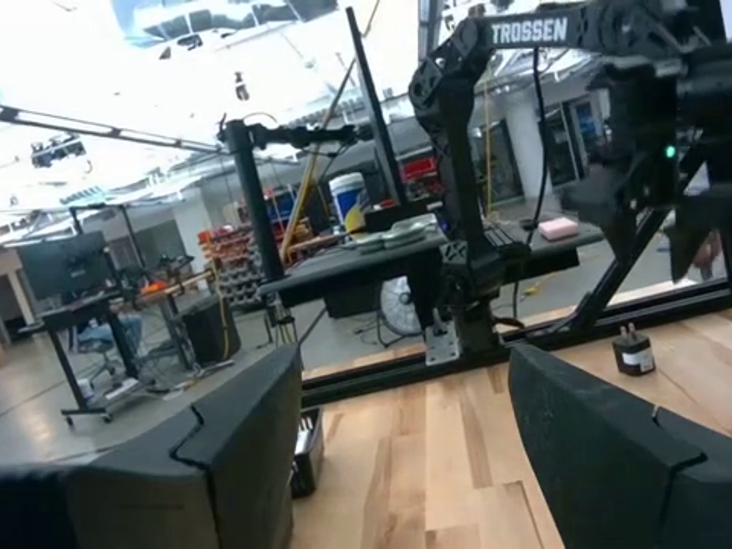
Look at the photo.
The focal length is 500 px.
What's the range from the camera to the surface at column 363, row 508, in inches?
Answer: Maybe 18.8 inches.
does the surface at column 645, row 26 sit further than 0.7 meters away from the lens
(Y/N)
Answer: N
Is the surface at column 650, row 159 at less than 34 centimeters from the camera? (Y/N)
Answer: N
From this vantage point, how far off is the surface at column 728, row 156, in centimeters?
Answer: I'd say 62.2 centimeters.
